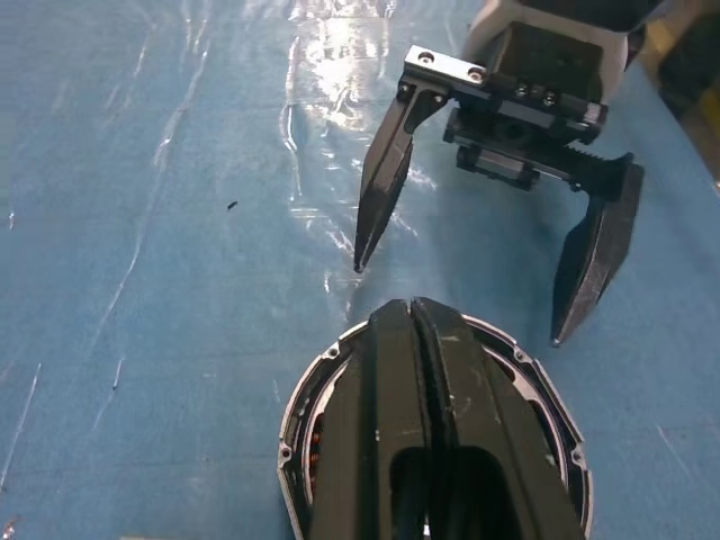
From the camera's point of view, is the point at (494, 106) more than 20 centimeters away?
No
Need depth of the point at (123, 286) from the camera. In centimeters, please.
19.8 centimeters
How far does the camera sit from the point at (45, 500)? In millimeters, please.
155 millimeters
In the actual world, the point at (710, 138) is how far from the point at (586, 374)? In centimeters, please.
18.5 centimeters
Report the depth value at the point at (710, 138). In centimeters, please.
26.1 centimeters
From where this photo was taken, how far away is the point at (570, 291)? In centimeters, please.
14.7 centimeters
